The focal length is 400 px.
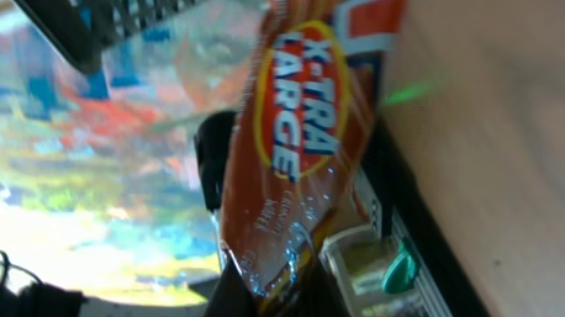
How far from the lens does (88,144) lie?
3.603 ft

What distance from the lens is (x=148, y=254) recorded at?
5.486ft

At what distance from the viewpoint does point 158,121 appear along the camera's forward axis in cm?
110.8

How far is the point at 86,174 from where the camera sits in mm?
1193

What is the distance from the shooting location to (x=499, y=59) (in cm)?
15.1

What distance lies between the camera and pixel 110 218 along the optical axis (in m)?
1.40

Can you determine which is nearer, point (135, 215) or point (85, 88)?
point (85, 88)

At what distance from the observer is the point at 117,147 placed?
1.14 meters

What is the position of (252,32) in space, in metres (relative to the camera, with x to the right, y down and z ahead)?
(-0.075, -0.309, 0.967)

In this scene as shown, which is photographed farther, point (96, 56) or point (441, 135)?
point (96, 56)

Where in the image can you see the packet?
(300, 126)

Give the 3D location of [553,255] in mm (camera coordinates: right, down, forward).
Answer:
(106, 38, 162)

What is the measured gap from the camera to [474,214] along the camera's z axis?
0.725 feet

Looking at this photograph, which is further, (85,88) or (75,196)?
(75,196)

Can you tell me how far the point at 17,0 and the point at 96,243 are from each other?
4.360 ft

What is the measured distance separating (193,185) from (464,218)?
4.016 ft

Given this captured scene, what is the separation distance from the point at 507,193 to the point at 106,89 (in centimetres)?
97.9

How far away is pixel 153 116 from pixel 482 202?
1.00 meters
